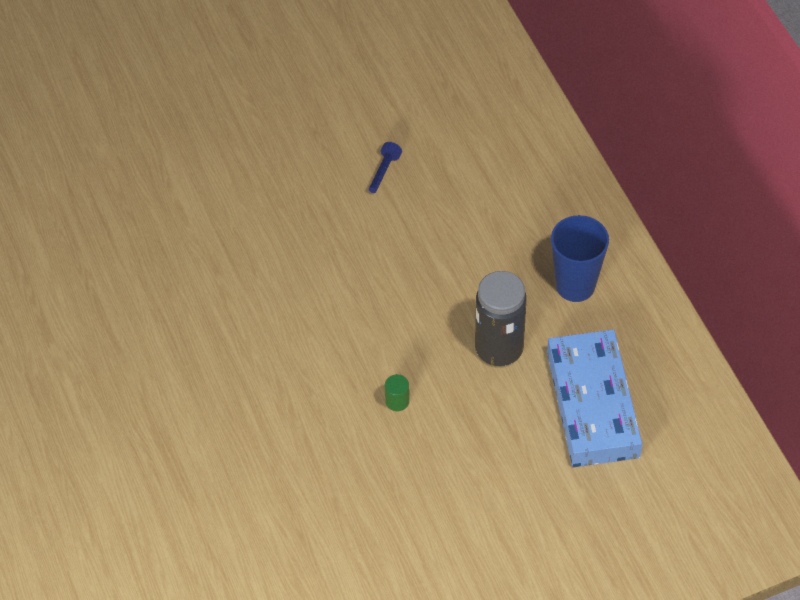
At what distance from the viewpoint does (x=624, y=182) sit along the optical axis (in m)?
3.583

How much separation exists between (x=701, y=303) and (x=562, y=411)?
906 millimetres

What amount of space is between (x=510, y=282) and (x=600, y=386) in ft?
0.590

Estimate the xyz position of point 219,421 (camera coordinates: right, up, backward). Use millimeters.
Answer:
(-234, -157, -2608)

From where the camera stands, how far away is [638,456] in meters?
2.560

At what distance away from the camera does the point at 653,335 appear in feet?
8.751

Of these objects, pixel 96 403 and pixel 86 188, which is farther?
pixel 86 188

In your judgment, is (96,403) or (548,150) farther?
(548,150)

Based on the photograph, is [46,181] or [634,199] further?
[634,199]

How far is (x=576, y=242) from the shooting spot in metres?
2.680

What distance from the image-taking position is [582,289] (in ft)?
8.754

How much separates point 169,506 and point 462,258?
0.532 meters

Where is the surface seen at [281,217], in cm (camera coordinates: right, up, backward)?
(-16.4, 11.4, -278.6)

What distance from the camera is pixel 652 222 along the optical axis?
3.516 m

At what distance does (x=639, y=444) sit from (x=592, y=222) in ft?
1.009

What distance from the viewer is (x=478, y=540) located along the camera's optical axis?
8.221ft

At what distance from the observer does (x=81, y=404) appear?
2.626 metres
